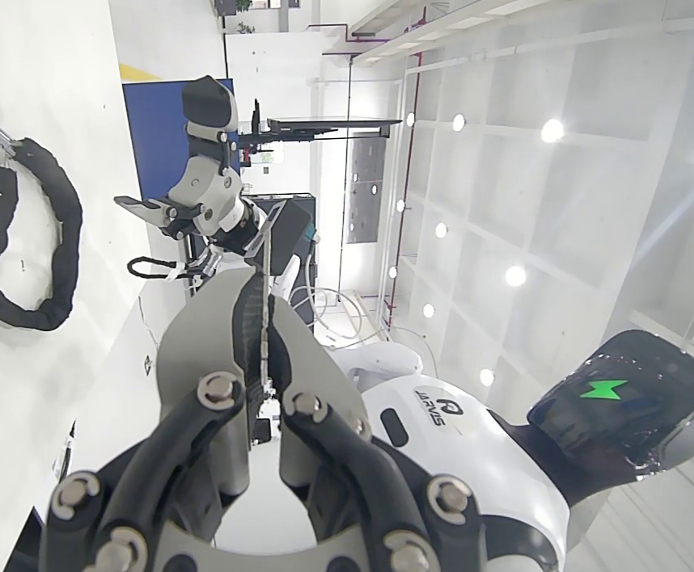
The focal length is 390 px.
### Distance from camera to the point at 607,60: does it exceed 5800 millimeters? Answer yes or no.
No

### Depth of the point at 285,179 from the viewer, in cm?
I'd estimate 654.0 centimeters.

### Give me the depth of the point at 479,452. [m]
The camera is 0.499 meters from the point at 479,452.

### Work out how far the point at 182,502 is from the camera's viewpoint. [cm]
Around 6.9 centimeters.

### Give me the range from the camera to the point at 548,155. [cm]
That's 481.8 centimeters.

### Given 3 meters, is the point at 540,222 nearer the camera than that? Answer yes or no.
No

